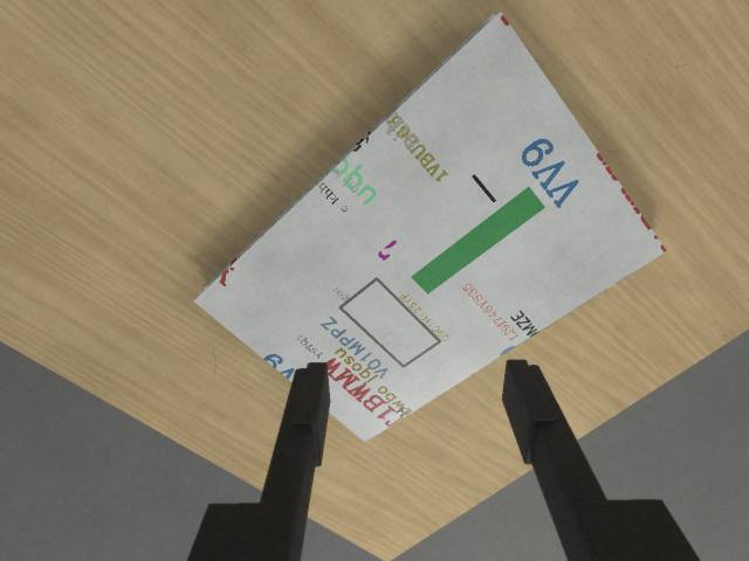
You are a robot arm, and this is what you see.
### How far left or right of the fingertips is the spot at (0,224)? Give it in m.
0.210m left to line up with the spot at (0,224).

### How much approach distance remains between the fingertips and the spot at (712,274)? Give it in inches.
Approx. 3.5in.

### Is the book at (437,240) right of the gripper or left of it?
Right, judging by the image.

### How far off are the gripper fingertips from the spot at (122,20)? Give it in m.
0.191m in a straight line.

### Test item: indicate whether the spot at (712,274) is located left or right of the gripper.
Going by the photo, right.

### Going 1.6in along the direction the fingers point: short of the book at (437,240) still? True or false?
True.

